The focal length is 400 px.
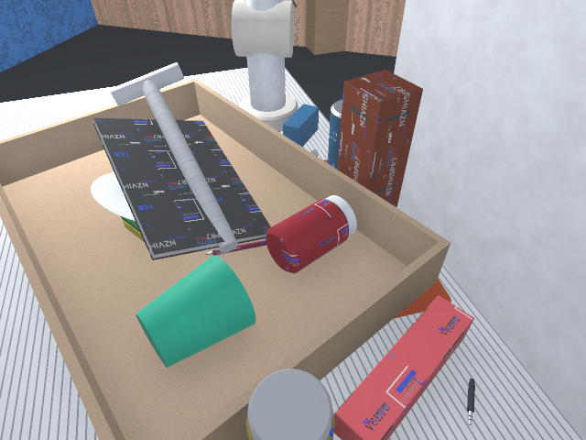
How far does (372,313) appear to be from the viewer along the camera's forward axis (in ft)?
1.405

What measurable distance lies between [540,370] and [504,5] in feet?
2.556

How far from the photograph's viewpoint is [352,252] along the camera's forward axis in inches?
22.26

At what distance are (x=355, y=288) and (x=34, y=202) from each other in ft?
1.729

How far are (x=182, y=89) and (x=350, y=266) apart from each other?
505 mm

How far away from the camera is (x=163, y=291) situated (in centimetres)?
52.0

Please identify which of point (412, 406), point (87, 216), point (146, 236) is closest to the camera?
point (412, 406)

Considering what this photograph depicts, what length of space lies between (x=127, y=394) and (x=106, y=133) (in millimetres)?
339

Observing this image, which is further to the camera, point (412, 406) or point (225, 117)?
point (225, 117)

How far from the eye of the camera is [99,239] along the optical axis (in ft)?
1.930

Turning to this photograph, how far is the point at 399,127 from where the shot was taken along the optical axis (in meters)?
0.527

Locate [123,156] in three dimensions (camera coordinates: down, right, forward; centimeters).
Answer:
(-8.5, -22.6, 53.8)

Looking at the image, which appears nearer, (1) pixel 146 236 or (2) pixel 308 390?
(2) pixel 308 390

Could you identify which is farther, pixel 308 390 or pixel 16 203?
pixel 16 203

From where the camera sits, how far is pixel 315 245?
510 millimetres

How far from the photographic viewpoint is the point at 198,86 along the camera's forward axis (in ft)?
2.637

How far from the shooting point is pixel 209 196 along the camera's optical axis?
537mm

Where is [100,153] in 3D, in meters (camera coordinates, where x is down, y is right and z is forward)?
(-0.123, -0.358, 0.753)

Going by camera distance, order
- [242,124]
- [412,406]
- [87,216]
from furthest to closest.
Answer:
[242,124] → [87,216] → [412,406]

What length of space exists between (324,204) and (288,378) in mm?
280

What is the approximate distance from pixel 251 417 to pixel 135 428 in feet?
0.615

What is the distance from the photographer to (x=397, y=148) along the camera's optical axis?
1.806 ft

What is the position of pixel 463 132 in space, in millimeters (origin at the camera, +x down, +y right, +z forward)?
(-211, 412, 978)
